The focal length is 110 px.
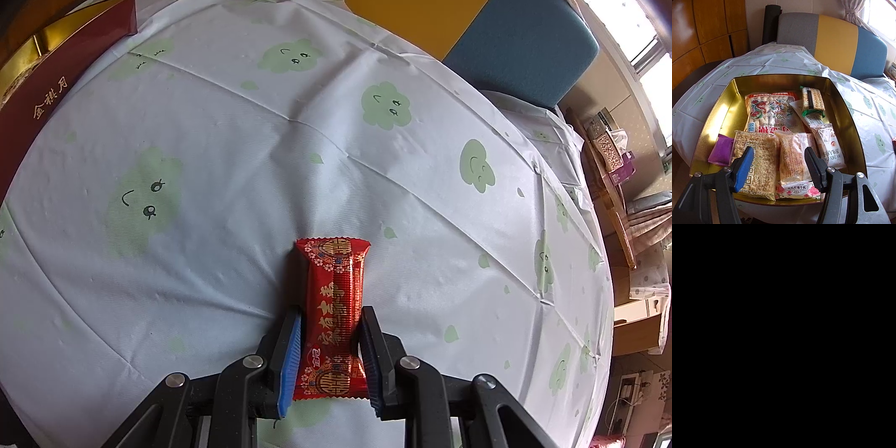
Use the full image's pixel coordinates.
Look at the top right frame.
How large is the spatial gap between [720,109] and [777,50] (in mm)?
578

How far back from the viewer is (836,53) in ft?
2.506

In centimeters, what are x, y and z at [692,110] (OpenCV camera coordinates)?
(-30.6, -1.3, 26.0)

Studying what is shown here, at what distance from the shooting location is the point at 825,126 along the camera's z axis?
0.182m

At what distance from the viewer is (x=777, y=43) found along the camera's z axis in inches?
34.66

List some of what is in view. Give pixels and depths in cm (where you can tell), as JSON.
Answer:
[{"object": "dark roll", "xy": [770, 22]}, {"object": "tied curtain", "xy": [852, 12]}, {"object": "window", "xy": [889, 15]}, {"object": "chair", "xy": [834, 43], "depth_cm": 71.5}]

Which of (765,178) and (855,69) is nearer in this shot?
(765,178)

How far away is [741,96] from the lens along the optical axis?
29.0 cm

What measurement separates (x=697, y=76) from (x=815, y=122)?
688 millimetres

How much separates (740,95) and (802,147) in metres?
0.238

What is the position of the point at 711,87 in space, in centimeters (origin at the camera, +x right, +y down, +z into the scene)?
(-27.8, -9.9, 33.8)

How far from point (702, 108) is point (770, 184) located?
0.303 metres

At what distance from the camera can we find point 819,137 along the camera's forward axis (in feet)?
0.527

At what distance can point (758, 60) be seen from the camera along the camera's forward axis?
47.2 cm

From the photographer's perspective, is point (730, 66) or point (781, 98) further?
point (730, 66)

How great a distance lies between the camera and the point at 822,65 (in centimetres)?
46.2

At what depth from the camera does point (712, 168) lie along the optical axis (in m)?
0.150

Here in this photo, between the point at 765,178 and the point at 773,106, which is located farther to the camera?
the point at 773,106
